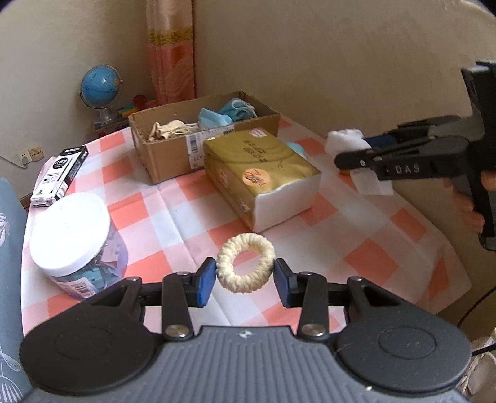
Suppose the blue globe at (x=101, y=88) slid a tiny bit right within the picture. Would its on-screen distance from the cream scrunchie at (x=246, y=263) grow?

no

Suppose the image is mirrored top-to-bottom; is the white lid at (x=73, y=229) then positioned lower in it than the blue globe at (x=101, y=88)?

no

If a crop box centered on the gold tissue pack at (x=260, y=174) were slid until it was centered on the white lid at (x=73, y=229), would it slide right or left?

left

To bring the gold tissue pack at (x=260, y=174) into the middle of the view after focusing on the white lid at (x=73, y=229), should I tell the operator to pan right or left?

right

If rows were numbered upward starting from the bottom edge, which of the blue globe at (x=101, y=88) or the cream scrunchie at (x=246, y=263) would be in a higher-numbered row?

the blue globe

